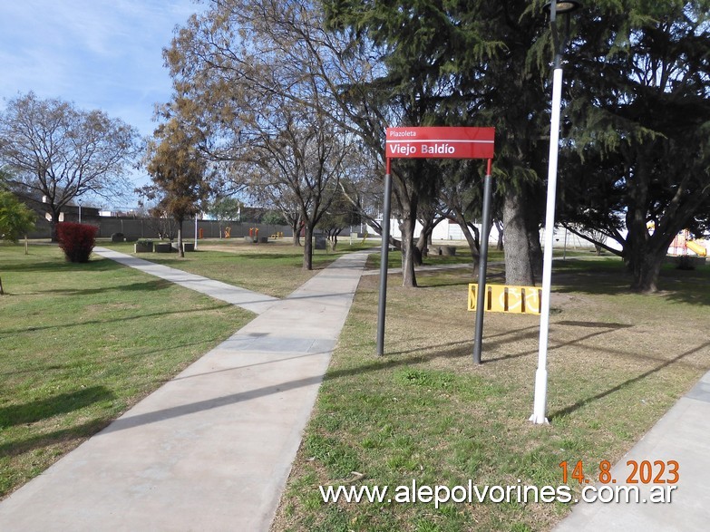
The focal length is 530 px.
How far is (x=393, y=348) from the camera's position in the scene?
7832 mm

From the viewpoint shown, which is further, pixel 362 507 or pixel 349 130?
pixel 349 130

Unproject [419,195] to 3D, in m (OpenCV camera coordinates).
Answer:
(1.98, -2.17, 16.16)

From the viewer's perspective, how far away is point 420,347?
799 cm

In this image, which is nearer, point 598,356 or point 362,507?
point 362,507

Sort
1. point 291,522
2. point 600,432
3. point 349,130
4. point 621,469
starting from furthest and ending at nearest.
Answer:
point 349,130, point 600,432, point 621,469, point 291,522

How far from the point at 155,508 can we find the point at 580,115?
11.6m

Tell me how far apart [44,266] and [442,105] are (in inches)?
776

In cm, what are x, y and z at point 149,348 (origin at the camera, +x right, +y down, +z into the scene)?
(-294, 118, 751)

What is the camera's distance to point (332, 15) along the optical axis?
40.9ft

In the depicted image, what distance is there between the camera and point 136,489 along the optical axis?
11.3ft

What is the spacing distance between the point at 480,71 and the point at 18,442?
12.4 meters

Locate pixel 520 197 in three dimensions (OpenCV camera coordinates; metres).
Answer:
(4.43, -1.84, 14.05)

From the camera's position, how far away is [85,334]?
845 centimetres

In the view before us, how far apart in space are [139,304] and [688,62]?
15.6 metres

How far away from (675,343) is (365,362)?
6014mm

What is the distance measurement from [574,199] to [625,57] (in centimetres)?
852

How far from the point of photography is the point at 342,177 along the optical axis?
26.3 metres

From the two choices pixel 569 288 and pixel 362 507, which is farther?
pixel 569 288

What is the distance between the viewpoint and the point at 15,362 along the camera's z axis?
6.64 m

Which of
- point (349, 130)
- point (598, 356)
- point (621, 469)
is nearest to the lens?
point (621, 469)

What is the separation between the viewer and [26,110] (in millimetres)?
41656

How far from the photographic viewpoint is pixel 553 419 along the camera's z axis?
16.4ft
